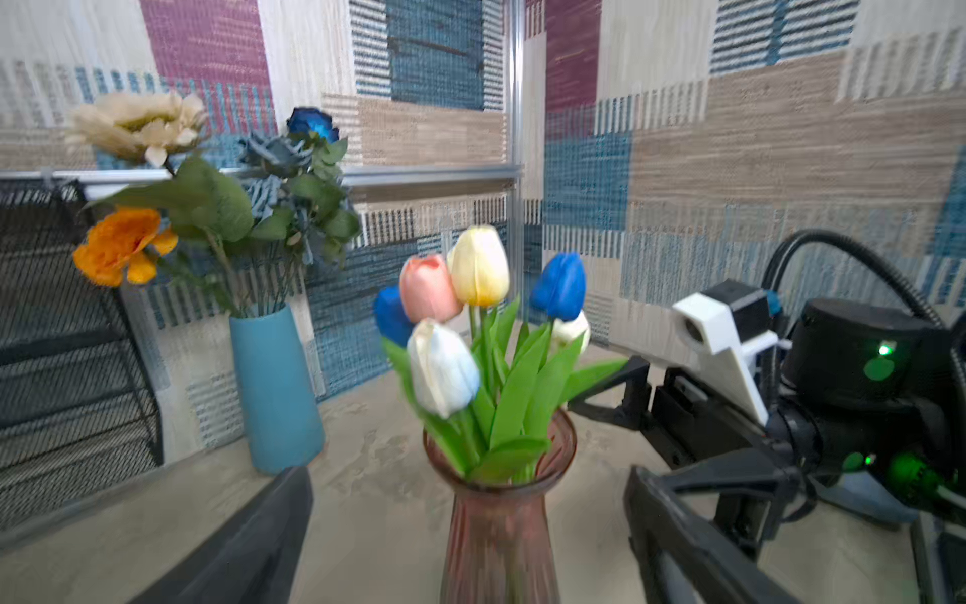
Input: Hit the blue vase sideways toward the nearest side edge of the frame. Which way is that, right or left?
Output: left
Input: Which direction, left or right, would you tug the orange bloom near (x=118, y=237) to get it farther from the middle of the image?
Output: left
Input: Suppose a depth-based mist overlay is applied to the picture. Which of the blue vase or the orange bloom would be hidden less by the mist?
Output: the orange bloom
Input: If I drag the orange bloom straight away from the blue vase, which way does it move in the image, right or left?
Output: left
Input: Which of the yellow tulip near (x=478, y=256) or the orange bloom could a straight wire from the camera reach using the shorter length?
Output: the yellow tulip
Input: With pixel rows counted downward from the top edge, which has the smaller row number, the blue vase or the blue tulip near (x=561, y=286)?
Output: the blue tulip
